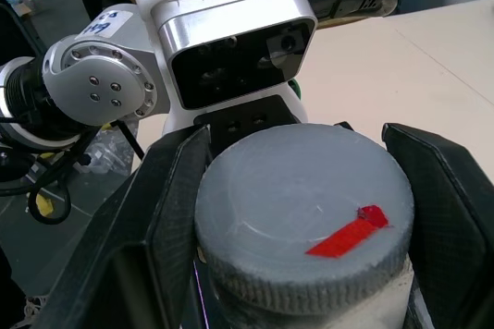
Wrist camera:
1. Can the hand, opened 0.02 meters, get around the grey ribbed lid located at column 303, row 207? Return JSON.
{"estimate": false}
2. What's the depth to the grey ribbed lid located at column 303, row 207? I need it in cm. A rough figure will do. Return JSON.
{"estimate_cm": 7}
